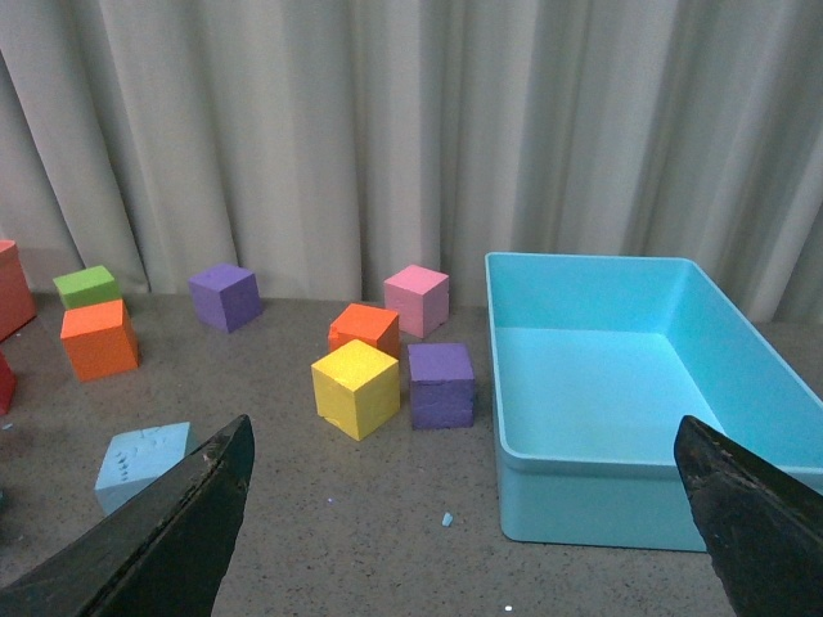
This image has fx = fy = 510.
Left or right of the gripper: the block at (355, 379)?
With the gripper as reference, the block at (355, 379) sits to the left.
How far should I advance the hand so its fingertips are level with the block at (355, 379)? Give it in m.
Looking down the gripper's axis, the fingertips are behind the block at (355, 379) by 0.295 m.
